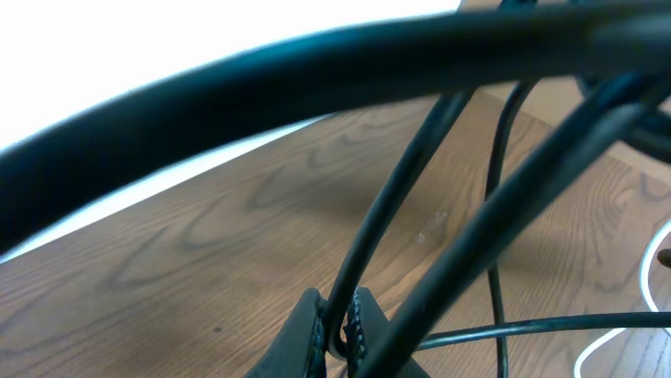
> what depth is the spot at pixel (370,173) at
In cm, please. Leave out the unit.
59
> How far is the spot at pixel (391,233) from where the picture was taken (cm)? Leave out the unit.
50
> Quick one: the spot at pixel (13,288) or the spot at pixel (38,39), which is farther out from the camera?
spot at pixel (13,288)
> Tell me how far into the scene the spot at pixel (607,244) sits, measured from the camera. In cm, please. Leave out the unit.
56
> does the spot at pixel (620,205) sit further than 50 cm away from the lens
yes
> How far off is the spot at pixel (409,222) from whoever took this picture (cm)? Leave out the unit.
53
